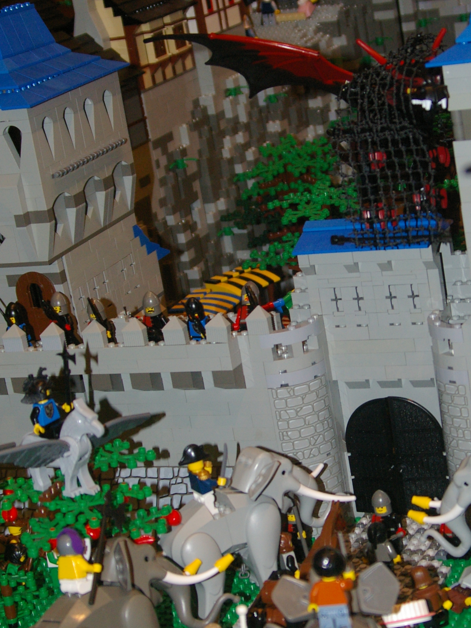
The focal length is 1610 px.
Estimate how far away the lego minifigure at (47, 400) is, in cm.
101.2
